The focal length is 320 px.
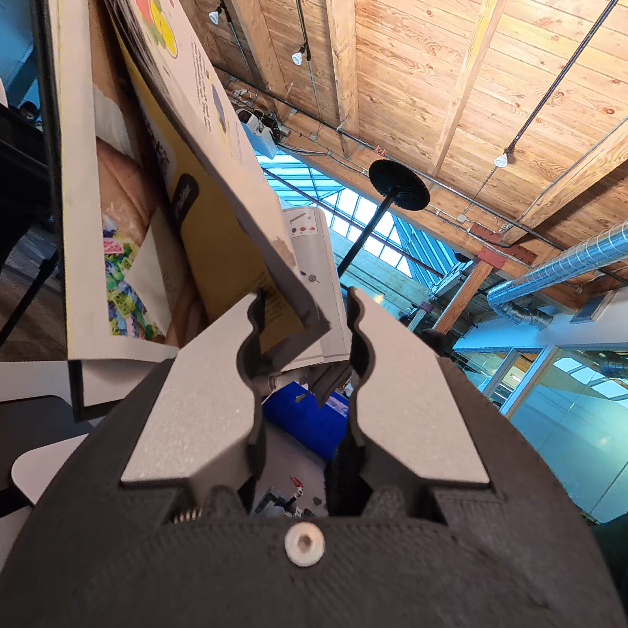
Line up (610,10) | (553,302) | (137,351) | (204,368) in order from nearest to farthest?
(204,368)
(137,351)
(610,10)
(553,302)

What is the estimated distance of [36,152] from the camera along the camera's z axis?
2.684ft

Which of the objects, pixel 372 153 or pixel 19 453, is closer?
pixel 19 453

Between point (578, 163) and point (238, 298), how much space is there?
3.862 metres

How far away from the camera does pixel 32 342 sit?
1.564 m

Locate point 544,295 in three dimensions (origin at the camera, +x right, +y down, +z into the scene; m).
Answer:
(3.011, -0.230, 4.266)

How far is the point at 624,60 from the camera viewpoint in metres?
2.170

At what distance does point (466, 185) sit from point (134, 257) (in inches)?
190.81

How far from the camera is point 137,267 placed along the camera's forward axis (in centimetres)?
13.2

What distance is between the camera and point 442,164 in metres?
4.149

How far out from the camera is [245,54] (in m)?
4.502

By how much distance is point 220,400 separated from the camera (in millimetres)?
78

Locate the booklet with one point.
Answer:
(215,150)

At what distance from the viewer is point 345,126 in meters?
4.192

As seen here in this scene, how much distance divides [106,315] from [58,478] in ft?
0.208

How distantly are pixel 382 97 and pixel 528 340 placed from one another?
393.6cm

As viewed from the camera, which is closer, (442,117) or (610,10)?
(610,10)

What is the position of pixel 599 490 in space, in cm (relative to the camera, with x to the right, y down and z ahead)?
(267.5, 167.1, 301.3)
